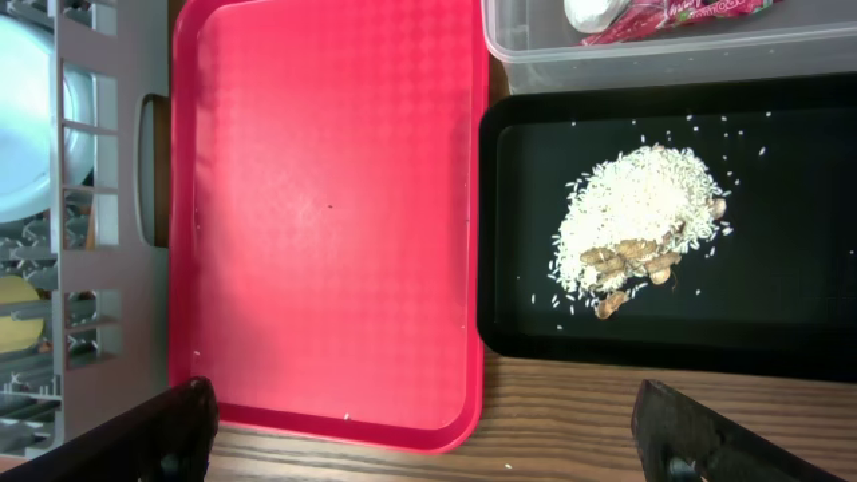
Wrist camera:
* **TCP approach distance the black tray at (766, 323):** 7 in
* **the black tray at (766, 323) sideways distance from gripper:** Right by 9 in
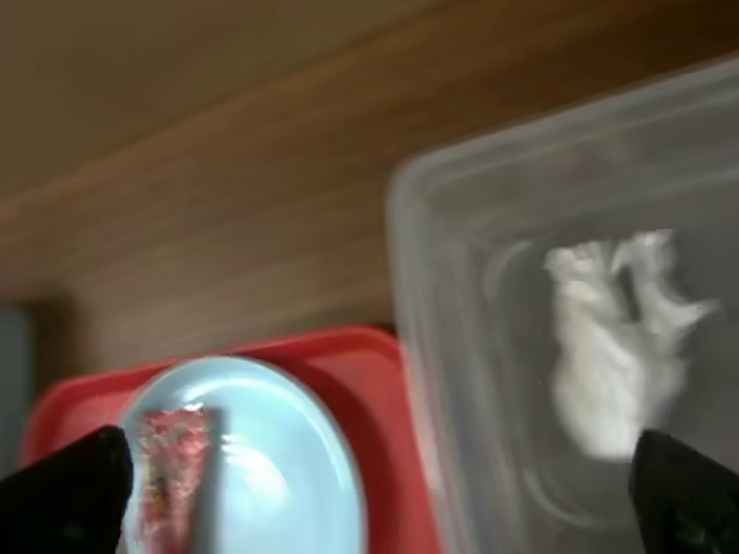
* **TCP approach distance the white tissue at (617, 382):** 5 in
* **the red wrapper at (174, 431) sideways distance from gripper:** Left by 5 in
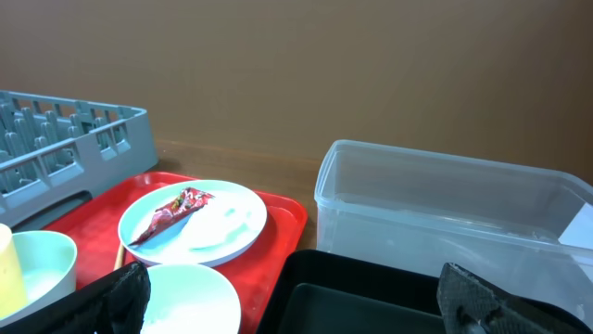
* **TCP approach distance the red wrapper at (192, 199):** 12 in
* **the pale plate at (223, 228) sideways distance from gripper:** Left by 4 in
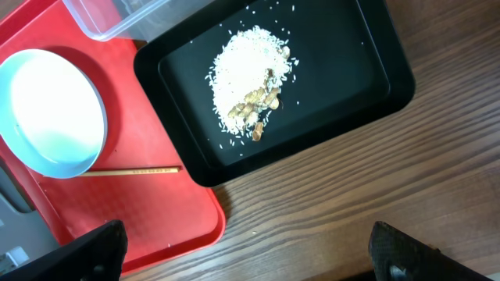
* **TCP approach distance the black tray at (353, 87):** 9 in
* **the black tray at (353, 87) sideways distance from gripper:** Right by 5 in
